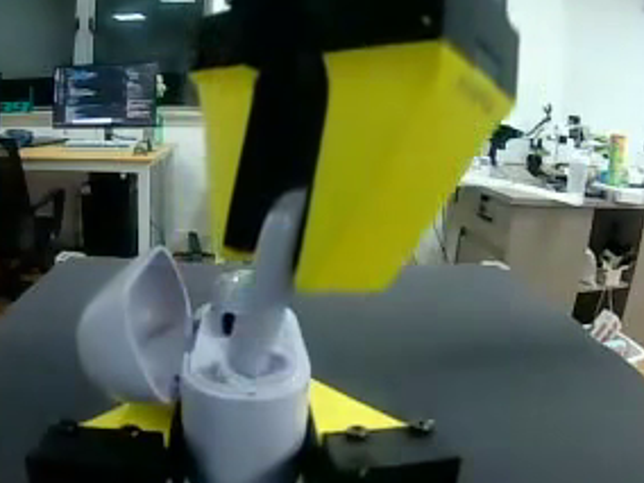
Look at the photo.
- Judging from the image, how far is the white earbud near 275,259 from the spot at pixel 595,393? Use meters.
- 0.443 meters
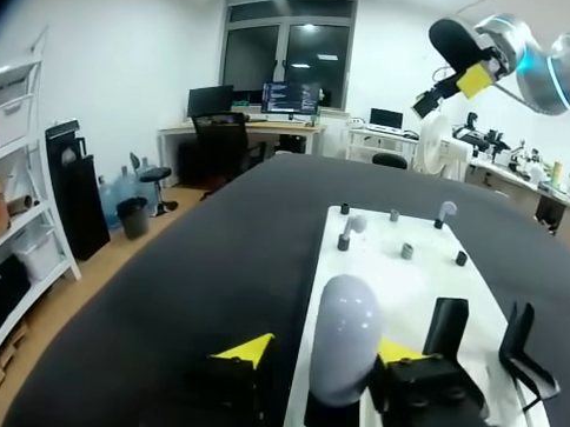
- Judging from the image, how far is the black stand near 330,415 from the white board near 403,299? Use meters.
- 0.110 meters
